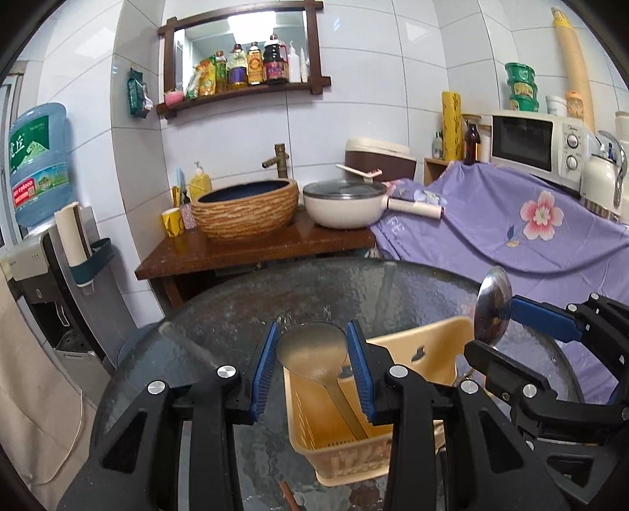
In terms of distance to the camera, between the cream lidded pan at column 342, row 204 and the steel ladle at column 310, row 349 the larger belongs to the cream lidded pan.
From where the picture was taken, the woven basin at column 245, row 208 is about 65.5 centimeters away.
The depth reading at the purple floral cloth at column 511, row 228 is 58.5 centimeters.
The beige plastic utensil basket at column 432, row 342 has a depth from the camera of 16.5 centimeters.
